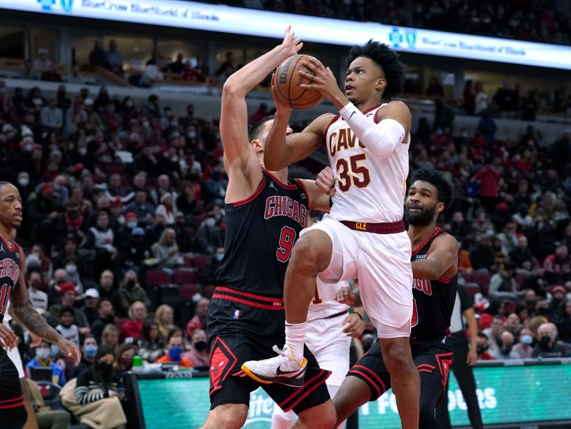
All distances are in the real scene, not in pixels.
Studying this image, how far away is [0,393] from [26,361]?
4.50 metres

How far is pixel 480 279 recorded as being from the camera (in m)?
18.5

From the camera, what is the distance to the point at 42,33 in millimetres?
24878

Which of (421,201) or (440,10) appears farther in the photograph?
(440,10)

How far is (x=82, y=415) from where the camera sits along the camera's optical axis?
375 inches

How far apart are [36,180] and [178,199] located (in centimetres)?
284

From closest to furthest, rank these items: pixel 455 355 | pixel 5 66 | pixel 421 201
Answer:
pixel 421 201 < pixel 455 355 < pixel 5 66

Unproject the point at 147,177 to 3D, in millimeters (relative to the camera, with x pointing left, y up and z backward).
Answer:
(2938, 792, -18669)

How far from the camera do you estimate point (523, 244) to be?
2018cm

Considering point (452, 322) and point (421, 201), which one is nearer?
point (421, 201)

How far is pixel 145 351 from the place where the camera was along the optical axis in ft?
38.8

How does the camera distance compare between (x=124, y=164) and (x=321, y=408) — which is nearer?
(x=321, y=408)

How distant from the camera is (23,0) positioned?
21.5 m

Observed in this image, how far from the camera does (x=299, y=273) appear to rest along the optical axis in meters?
4.99

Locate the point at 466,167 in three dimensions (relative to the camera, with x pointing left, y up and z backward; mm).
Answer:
(-5109, 1311, -24737)

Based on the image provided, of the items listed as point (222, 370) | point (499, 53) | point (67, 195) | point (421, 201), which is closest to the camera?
point (222, 370)

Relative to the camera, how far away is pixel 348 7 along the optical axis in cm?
2831

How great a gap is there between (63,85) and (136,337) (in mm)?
11115

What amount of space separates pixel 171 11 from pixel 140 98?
2.46 m

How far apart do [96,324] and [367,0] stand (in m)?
20.5

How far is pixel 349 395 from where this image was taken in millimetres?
6062

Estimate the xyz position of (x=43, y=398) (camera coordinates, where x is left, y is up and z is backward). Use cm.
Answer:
(277, -211, -1005)

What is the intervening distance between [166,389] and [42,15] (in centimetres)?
1809
